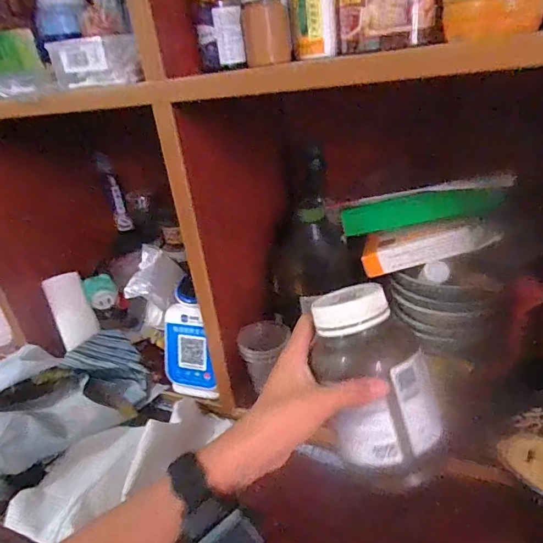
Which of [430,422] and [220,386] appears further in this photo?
[220,386]

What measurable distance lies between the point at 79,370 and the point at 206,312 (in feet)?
0.80

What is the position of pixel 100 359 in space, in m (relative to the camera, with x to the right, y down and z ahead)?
(-0.244, 0.125, 0.607)

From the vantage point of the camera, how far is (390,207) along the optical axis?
55.0cm

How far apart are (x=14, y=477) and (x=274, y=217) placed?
0.45 meters

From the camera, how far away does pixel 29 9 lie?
1.969ft

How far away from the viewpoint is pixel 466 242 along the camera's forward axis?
47.8cm

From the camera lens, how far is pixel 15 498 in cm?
47.3

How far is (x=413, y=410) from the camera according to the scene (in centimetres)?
34.8

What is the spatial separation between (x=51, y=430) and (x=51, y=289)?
23.4cm

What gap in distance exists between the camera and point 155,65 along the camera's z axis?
36.5 centimetres

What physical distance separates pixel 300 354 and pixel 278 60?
0.27 meters

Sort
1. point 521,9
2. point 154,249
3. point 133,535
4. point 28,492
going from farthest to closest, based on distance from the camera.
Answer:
point 154,249 > point 28,492 > point 133,535 > point 521,9

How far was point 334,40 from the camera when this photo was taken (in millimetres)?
372

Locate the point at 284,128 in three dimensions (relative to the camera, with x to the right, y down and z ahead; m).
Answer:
(0.017, -0.189, 0.562)

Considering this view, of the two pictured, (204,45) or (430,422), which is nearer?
(430,422)

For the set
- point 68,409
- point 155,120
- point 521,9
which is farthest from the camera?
point 68,409

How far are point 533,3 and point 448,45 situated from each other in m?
0.06

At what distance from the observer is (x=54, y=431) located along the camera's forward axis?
20.63 inches

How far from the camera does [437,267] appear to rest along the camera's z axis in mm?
498

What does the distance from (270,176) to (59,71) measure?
0.27 metres

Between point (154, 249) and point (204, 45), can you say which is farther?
point (154, 249)

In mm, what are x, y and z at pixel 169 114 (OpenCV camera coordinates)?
(-94, -144, 389)
